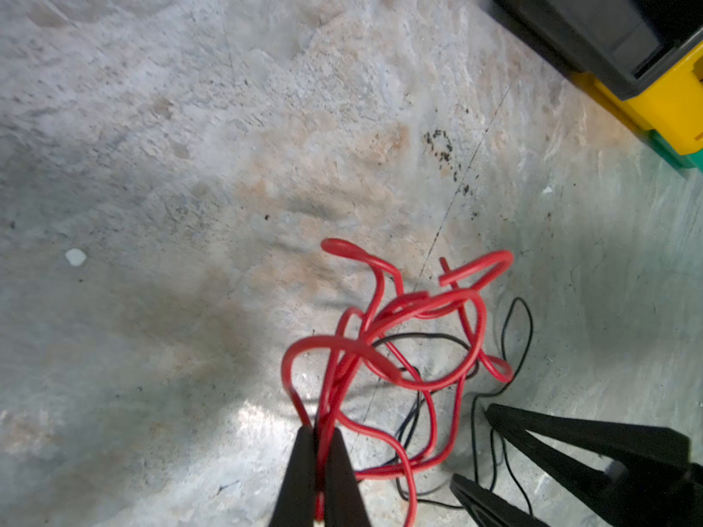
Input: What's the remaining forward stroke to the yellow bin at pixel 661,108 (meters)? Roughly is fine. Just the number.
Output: 0.16
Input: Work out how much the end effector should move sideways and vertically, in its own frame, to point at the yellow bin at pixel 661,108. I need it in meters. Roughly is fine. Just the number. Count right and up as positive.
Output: [+0.24, +0.09]
